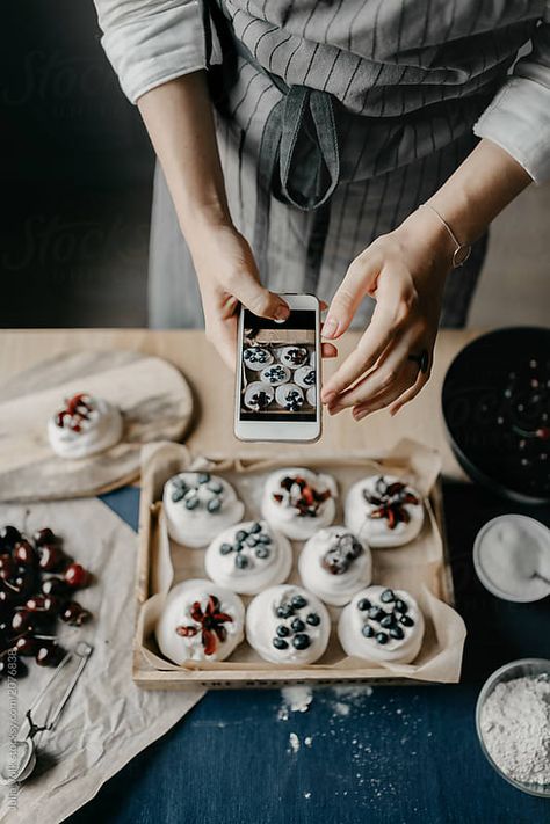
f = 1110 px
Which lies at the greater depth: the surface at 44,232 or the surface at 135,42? surface at 44,232
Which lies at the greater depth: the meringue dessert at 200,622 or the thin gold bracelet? meringue dessert
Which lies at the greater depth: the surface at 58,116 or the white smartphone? surface at 58,116
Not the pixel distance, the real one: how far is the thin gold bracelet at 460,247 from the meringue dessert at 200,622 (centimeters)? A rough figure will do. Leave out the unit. 48
